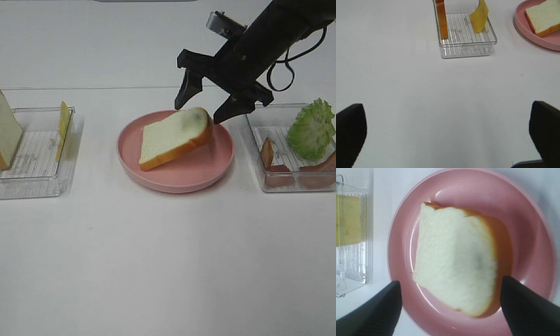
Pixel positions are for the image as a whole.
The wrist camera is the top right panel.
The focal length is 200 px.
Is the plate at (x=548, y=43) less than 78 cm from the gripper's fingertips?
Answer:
yes
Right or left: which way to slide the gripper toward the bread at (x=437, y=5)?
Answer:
left
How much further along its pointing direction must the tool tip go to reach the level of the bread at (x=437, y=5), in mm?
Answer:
358 mm
